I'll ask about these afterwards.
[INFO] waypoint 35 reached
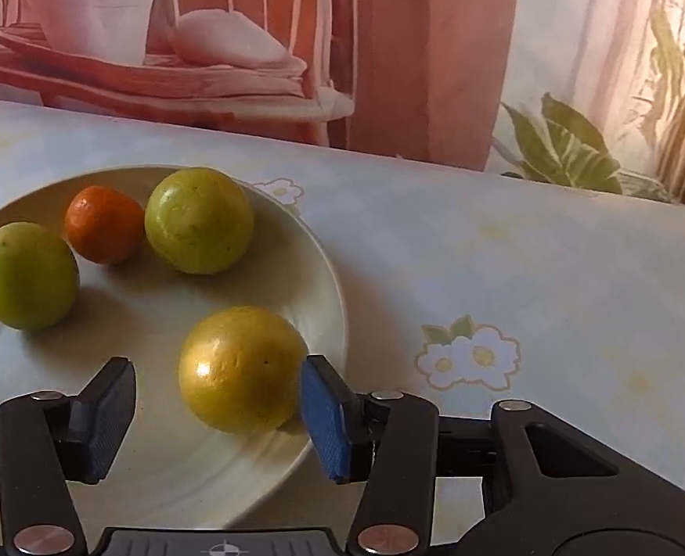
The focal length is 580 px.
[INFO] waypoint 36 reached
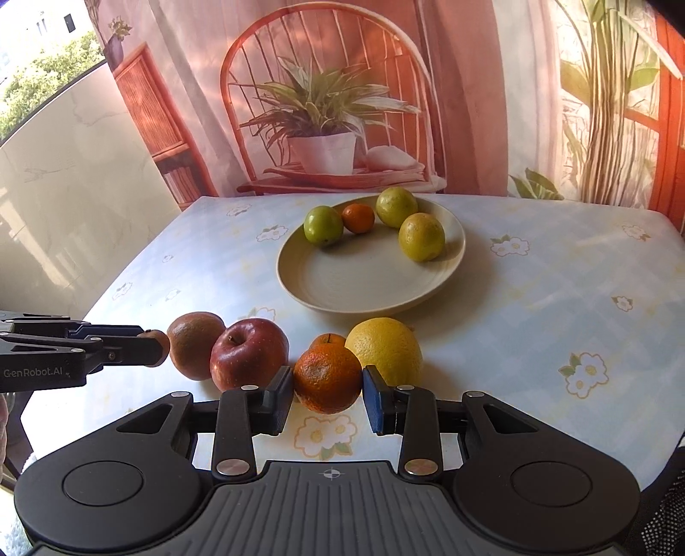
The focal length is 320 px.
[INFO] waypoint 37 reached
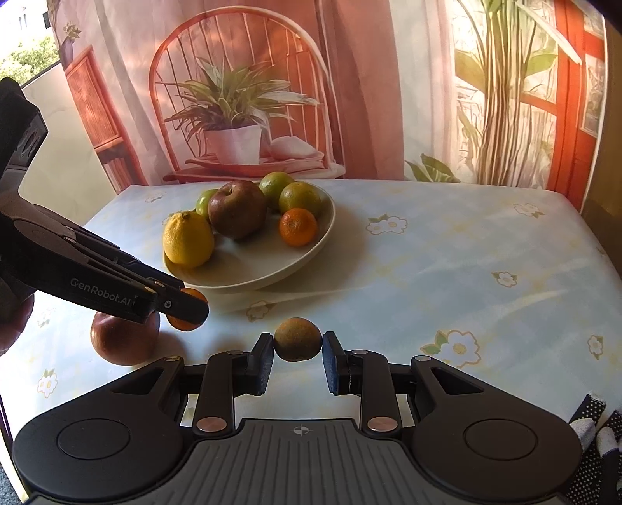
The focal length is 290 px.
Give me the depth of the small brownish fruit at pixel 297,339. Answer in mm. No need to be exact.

Maybe 135 millimeters.

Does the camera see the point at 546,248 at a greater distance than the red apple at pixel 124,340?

Yes

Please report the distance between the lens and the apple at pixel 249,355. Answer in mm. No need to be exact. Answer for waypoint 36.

Looks like 219 millimeters.

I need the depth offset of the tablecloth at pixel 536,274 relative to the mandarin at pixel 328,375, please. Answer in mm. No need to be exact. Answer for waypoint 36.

Around 134 millimeters deeper.

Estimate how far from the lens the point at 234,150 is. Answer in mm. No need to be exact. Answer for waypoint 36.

It's about 630 millimeters away.

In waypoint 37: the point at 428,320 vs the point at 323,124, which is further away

the point at 323,124

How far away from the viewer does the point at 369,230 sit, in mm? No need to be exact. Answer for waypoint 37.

Close to 302 millimeters.

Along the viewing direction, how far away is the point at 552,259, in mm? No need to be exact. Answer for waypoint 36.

269 millimeters or so.

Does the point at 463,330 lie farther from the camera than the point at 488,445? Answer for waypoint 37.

Yes

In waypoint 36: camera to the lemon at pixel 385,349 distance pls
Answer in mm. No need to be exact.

The depth is 197 millimeters.

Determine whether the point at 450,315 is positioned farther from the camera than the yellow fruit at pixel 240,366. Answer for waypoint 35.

Yes

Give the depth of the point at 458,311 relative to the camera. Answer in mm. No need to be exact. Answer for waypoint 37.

206 millimeters.

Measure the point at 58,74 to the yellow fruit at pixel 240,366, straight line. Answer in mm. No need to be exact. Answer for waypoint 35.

My estimate is 415 millimeters.

